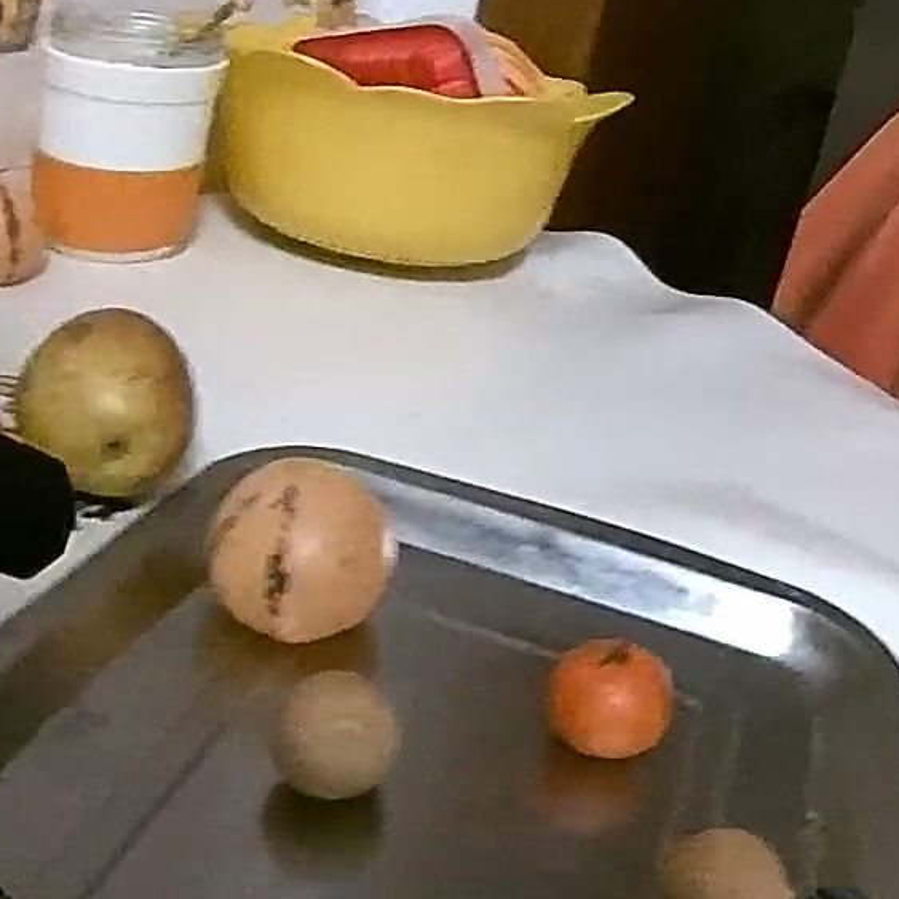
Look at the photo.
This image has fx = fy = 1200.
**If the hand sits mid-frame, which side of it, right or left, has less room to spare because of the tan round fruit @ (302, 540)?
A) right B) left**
B

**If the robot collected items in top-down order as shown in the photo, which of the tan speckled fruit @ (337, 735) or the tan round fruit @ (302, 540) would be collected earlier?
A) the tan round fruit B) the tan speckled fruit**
A

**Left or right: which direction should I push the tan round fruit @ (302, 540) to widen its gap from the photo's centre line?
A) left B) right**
A

